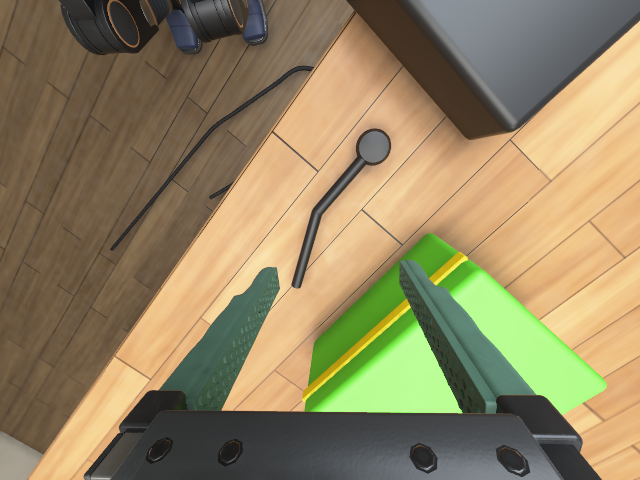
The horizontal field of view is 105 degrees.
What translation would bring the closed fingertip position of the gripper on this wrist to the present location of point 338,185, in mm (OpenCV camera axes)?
(12, -95, 155)

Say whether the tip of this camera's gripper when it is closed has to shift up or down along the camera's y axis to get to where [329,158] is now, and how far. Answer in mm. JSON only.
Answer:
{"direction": "up", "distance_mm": 133}

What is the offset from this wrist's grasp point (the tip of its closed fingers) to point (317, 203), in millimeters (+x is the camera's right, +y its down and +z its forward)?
(-15, -74, 170)

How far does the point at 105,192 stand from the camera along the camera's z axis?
114.8cm

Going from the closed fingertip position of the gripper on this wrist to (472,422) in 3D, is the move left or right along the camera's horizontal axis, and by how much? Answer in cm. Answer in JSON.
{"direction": "right", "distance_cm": 1.9}

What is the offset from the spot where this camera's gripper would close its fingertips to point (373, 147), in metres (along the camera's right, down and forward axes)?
(0.054, -0.137, 0.134)

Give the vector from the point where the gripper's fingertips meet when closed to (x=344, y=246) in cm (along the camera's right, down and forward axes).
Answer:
(2.5, -1.4, 19.8)

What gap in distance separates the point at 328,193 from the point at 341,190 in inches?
0.69

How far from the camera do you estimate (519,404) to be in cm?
6.1

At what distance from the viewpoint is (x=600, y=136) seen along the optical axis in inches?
11.83

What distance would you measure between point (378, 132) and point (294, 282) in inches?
9.23

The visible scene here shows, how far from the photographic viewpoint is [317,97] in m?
0.31

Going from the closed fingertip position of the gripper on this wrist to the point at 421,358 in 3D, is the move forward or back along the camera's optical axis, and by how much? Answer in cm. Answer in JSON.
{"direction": "forward", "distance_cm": 8.0}

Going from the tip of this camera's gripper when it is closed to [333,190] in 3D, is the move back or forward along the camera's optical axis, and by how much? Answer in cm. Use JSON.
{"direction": "forward", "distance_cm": 15.7}

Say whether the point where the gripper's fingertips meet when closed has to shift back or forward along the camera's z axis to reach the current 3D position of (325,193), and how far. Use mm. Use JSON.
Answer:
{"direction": "forward", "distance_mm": 167}

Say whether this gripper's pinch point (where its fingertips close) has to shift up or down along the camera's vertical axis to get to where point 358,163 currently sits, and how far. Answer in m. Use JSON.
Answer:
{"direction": "up", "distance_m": 0.121}

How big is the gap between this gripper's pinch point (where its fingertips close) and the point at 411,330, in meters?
0.13

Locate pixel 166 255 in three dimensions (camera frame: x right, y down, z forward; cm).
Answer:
(-76.2, 7.7, 122.0)

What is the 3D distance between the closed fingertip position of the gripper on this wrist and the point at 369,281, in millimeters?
225
